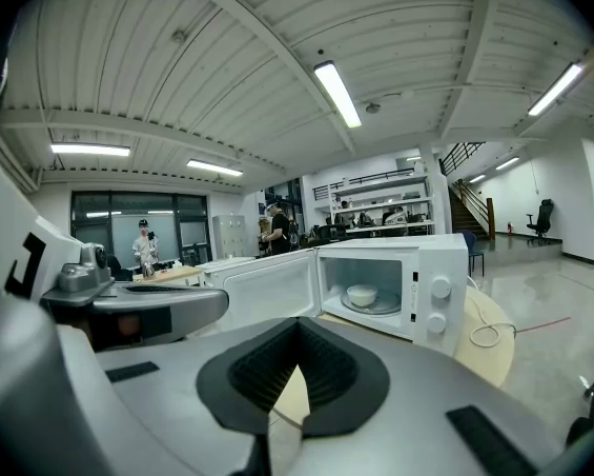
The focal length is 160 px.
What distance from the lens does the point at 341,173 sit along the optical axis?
4760mm

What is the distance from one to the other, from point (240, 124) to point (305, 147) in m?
1.507

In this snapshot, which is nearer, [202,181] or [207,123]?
[207,123]

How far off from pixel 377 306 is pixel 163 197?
5.095 metres

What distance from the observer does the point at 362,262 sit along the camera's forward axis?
69.4 centimetres

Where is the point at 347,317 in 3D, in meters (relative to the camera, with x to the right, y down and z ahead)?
(0.165, 0.260, 0.477)

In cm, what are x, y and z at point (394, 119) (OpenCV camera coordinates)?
(174.0, -212.3, 219.5)

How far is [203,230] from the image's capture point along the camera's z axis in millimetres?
4388

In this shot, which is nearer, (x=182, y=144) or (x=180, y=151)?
(x=182, y=144)

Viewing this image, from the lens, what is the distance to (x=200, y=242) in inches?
168.89

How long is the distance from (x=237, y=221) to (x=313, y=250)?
419.0 centimetres

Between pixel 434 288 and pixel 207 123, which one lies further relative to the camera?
pixel 207 123

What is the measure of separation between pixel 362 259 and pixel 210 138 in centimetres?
306.9

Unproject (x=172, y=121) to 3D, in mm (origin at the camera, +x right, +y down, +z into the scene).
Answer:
(-1796, -1680, 1657)

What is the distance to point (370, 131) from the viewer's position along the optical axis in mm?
2602

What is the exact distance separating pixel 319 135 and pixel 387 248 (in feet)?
10.284

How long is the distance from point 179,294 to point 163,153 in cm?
374.7

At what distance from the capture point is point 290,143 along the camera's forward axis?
298.0 centimetres

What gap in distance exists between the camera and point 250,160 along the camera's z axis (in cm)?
326.9

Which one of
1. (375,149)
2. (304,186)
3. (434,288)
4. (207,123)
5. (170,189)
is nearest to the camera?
(434,288)

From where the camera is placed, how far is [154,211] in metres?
3.309

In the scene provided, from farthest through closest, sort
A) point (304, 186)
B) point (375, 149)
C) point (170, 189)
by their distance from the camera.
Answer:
point (304, 186), point (170, 189), point (375, 149)

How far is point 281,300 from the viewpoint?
465mm
